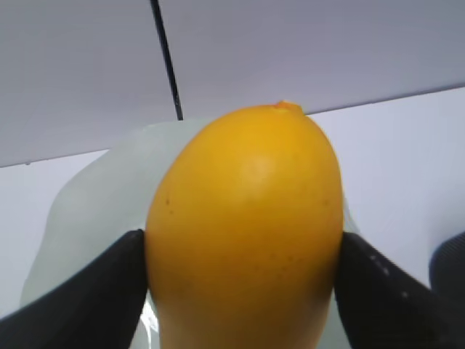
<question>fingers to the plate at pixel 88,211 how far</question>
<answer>Looks like 16.7 cm.</answer>
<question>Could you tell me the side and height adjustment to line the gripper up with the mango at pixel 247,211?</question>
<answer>Shift 0.1 cm to the right and 3.4 cm up.</answer>
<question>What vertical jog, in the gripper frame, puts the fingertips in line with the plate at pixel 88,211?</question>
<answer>The up/down offset of the plate at pixel 88,211 from the tool axis, in the gripper frame, is 4.6 cm down.</answer>
